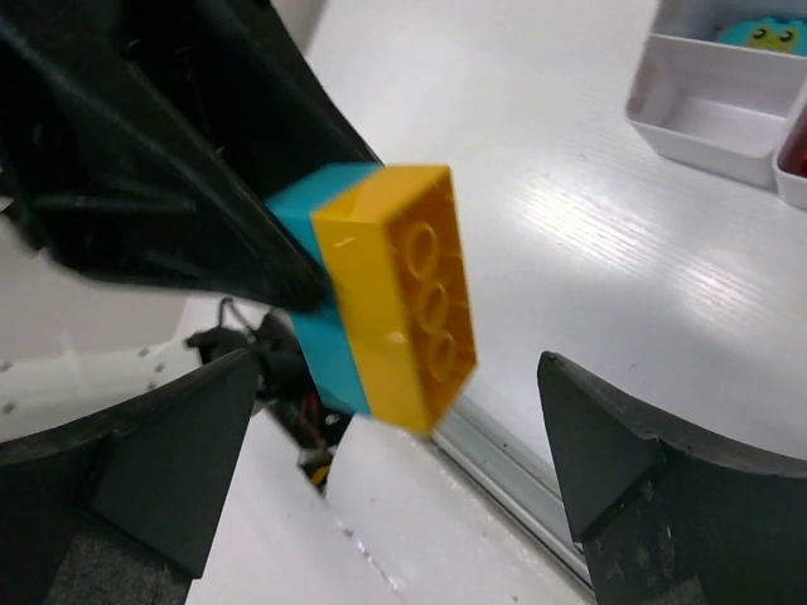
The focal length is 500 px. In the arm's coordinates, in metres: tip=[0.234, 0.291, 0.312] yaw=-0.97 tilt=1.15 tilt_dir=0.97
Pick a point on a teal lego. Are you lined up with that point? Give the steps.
Teal lego: pixel (320, 330)
Going straight down, the gripper lands at: (395, 362)
Gap right in the picture ≈ -0.002 m
Gap up in the picture ≈ 0.008 m
Picture right, in the arm's axes = (cos(yaw), sin(yaw)) = (cos(-0.97), sin(-0.97)) = (0.565, -0.825)
Picture up, in the arm's axes = (-sin(yaw), cos(yaw)) = (0.825, 0.565)
Move = gap right × picture right + gap up × picture up = -0.002 × (0.565, -0.825) + 0.008 × (0.825, 0.565) = (0.005, 0.006) m
Target = tip + move = (0.234, 0.291) + (0.005, 0.006) = (0.239, 0.297) m
Length of the move = √(0.005² + 0.006²) = 0.008 m
Lined up (within 0.02 m)? 0.008 < 0.02, so yes
